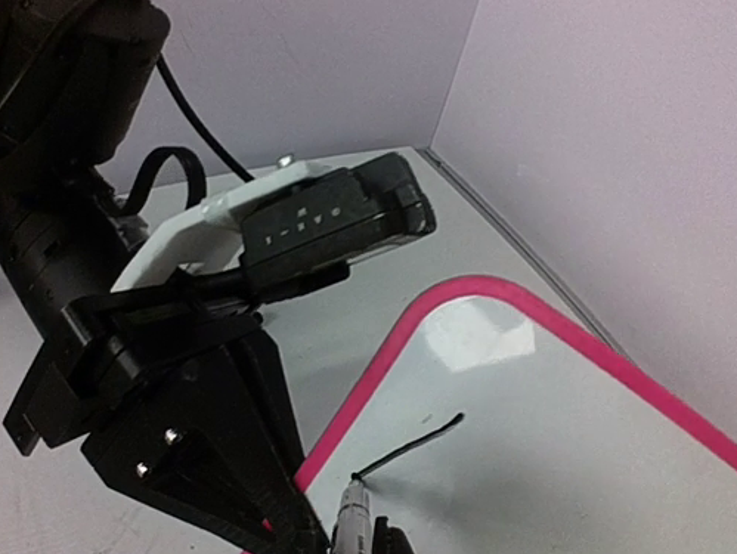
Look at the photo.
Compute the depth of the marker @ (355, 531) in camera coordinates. Approximately 8.7 centimetres.
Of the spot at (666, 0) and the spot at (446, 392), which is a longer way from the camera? The spot at (666, 0).
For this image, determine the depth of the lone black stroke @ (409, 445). Approximately 14.6 centimetres.
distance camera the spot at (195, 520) Approximately 15.3 centimetres.
